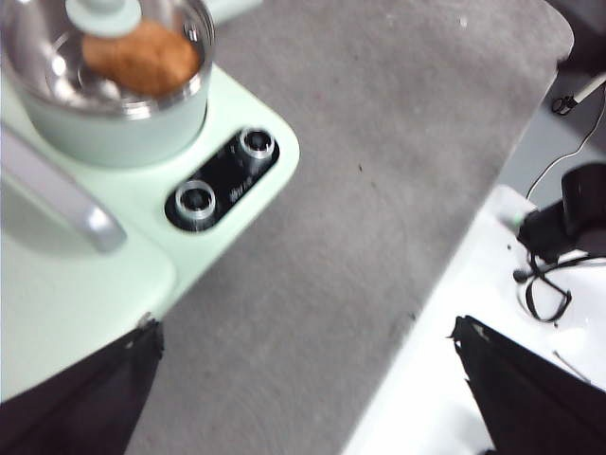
In the image, to move the knob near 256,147 to the orange-brown potato, is the direction down or up? up
To put the knob where the orange-brown potato is, should it go right or left in the photo? left
The knob stays put; if you carried the pot near 101,123 there, would you move it right or left across the image? right
